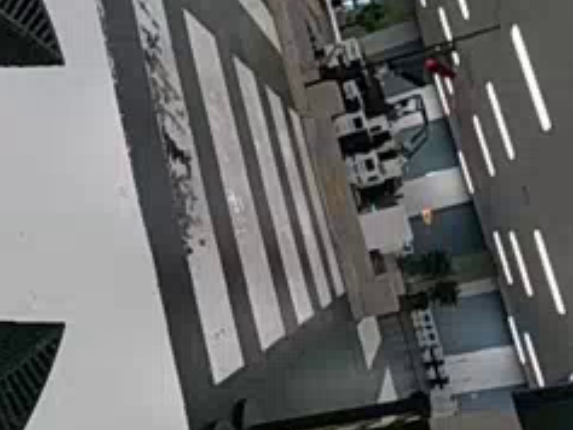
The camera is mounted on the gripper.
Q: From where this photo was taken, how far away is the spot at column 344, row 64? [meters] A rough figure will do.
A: 9.15 m.
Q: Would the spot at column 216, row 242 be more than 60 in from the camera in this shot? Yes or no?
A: Yes.
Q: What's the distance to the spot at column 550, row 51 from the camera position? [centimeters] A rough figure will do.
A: 526 cm.
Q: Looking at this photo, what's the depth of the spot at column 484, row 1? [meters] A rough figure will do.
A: 7.19 m.
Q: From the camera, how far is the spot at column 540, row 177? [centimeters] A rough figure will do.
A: 705 cm.
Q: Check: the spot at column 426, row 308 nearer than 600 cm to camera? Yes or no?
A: No.
